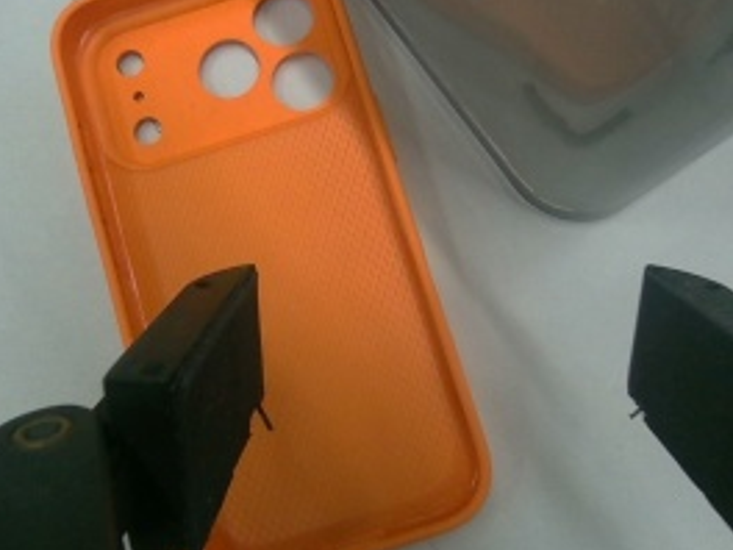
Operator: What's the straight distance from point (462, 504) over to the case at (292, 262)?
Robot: 73 millimeters
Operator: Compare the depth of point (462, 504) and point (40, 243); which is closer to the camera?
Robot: Point (462, 504)
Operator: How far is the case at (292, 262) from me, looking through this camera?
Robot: 157 millimeters
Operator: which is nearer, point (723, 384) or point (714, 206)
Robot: Point (723, 384)
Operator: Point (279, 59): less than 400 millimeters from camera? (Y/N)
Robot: Y
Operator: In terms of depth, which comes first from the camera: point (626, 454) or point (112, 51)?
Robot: Point (626, 454)
